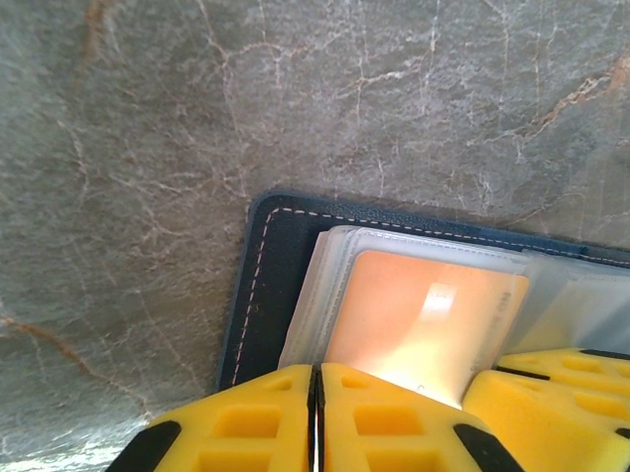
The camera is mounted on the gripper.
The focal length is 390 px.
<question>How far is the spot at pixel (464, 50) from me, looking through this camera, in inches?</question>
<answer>3.3 in</answer>
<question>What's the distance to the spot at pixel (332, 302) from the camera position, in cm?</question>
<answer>8.8 cm</answer>
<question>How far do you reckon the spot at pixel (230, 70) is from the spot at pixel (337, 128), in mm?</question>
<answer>23 mm</answer>
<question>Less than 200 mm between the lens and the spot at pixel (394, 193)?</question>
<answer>yes</answer>
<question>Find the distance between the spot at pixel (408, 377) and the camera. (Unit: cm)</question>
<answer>10.4 cm</answer>
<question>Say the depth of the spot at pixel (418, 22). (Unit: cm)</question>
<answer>7.7 cm</answer>
